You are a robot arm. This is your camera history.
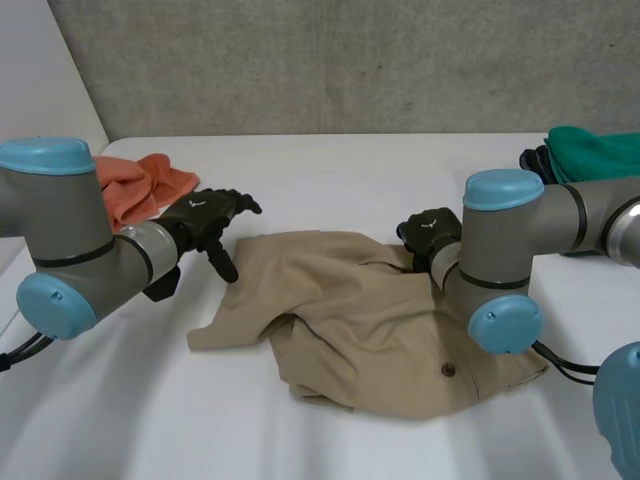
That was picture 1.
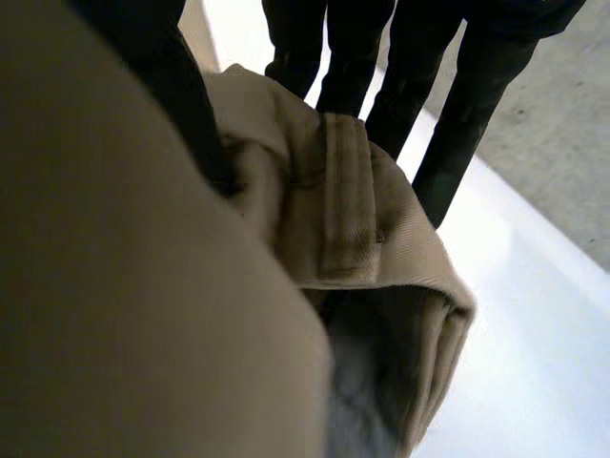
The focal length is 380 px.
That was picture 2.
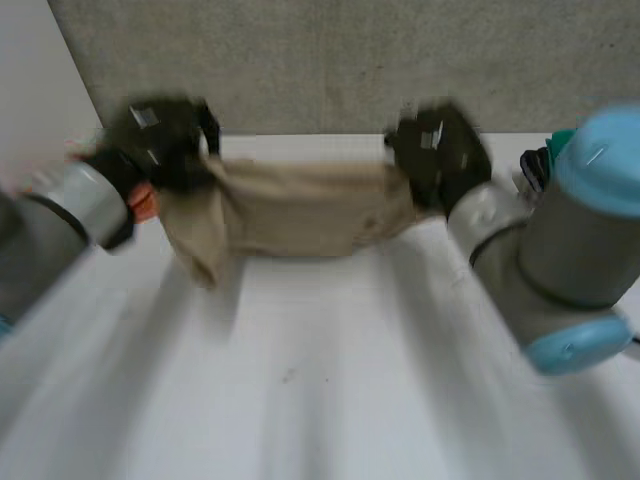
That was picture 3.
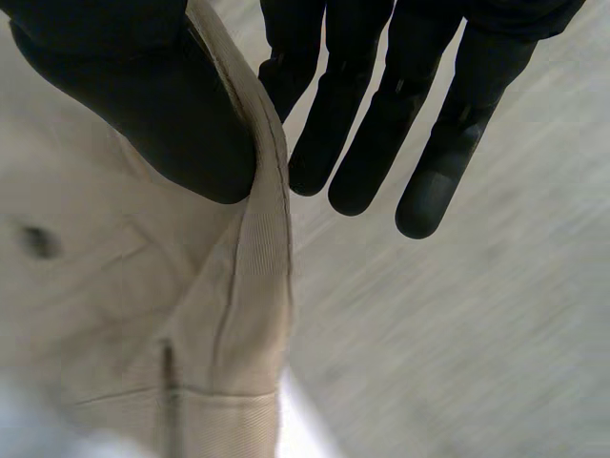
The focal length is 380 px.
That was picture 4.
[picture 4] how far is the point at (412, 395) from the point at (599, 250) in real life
Around 343 millimeters, point to point.

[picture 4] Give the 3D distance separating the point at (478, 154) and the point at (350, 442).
roughly 508 millimeters

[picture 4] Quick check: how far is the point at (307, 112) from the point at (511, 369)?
Best guess: 540 millimeters.

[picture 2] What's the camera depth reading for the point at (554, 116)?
Roughly 479 millimeters from the viewpoint.

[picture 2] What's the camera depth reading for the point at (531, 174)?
Maybe 512 millimeters.

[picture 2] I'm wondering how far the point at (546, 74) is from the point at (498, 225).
It's about 250 millimeters.

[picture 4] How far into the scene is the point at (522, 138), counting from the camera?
About 579 millimeters from the camera.

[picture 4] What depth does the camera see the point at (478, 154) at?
Depth: 598 millimeters.

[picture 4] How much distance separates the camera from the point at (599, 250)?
Looks like 526 millimeters.

